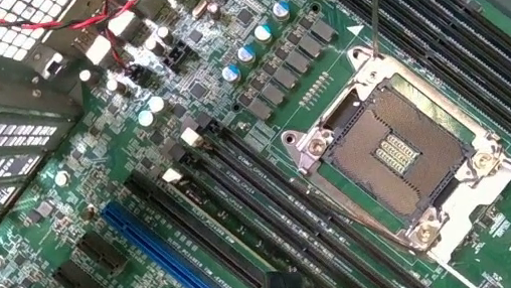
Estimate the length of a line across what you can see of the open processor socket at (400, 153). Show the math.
Physical size ≈ 7.8 cm
Endpoints: (351, 214), (446, 97)
Apparent size = √((446 − 351)² + (214 − 97)²) = 151 px
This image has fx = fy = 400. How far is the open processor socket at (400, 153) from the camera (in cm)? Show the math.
Distance from the camera = focal length × physical size ÷ apparent size = 400 × 7.8 ÷ 151 = 20.7 cm
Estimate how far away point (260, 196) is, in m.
0.208
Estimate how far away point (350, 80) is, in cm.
20.3
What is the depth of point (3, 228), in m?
0.216
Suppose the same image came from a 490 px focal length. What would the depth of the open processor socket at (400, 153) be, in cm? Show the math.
Distance from the camera = focal length × physical size ÷ apparent size = 490 × 7.8 ÷ 151 = 25.3 cm
